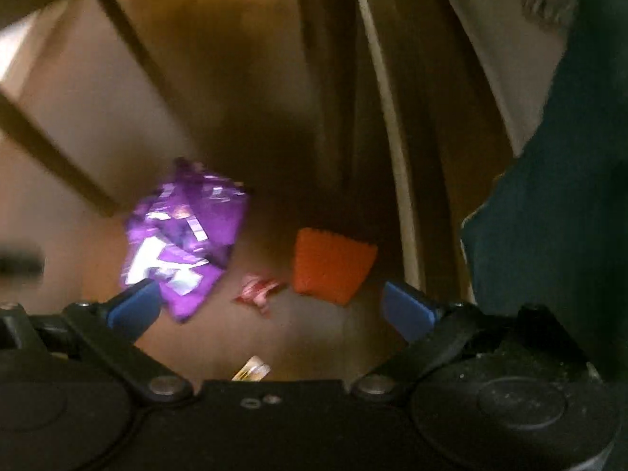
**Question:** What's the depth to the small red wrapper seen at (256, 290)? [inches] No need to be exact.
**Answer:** It's 18 inches away.

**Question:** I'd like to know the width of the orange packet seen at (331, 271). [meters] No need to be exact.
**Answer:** Close to 0.10 meters.

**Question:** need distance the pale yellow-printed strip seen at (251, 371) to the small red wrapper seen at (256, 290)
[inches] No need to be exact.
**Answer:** It's about 4 inches.

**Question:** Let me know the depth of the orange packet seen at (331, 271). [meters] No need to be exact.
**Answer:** Looks like 0.45 meters.

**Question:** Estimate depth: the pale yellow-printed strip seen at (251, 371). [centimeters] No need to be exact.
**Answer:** The camera is 43 centimeters from the pale yellow-printed strip seen at (251, 371).

